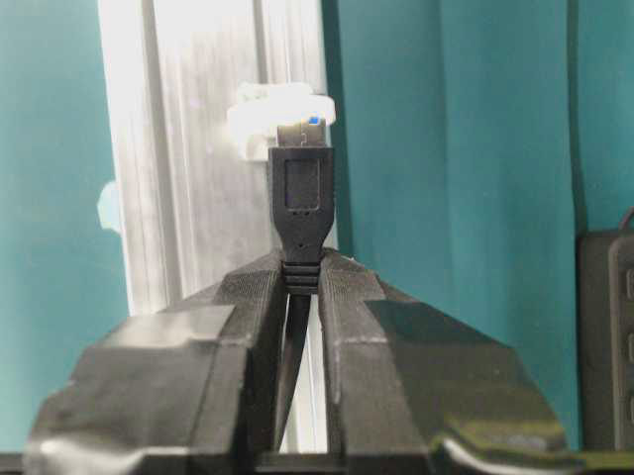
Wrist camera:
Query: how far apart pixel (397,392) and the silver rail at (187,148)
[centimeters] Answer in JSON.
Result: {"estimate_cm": 14.0}
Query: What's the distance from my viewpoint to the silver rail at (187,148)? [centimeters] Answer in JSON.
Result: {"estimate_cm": 19.6}
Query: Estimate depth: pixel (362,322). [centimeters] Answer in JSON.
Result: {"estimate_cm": 9.5}
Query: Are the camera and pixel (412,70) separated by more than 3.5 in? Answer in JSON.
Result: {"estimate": true}
